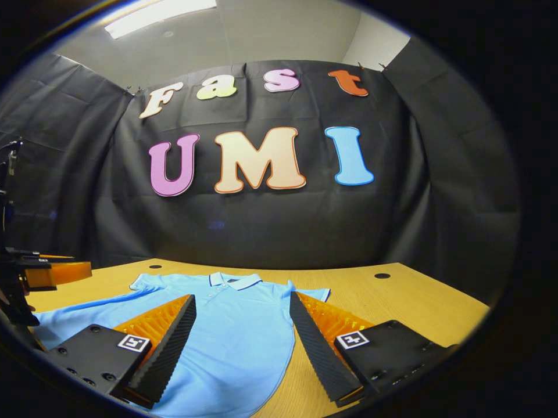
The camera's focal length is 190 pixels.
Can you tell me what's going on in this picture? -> A light blue collared shirt is spread out on a wooden table in front of a gripper, with colorful letters hanging on a black cloth behind it.
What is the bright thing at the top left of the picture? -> It is a ceiling light.
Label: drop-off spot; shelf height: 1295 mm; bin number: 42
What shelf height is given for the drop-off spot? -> 1295 mm
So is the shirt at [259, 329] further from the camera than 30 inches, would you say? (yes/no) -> No
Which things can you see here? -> A shirt, a table, colorful letters, a black curtain, gripper fingers and a ceiling light
